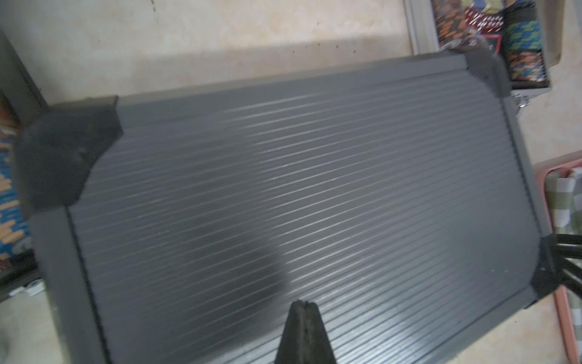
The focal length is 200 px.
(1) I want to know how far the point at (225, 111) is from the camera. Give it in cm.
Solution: 11.2 centimeters
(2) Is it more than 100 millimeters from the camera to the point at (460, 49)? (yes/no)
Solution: yes
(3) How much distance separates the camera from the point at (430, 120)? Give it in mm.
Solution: 149 millimeters
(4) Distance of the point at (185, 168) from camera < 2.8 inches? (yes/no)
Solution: no
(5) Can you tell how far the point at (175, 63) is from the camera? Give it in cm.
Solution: 19.3 centimeters
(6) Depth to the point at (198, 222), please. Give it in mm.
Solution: 105 millimeters
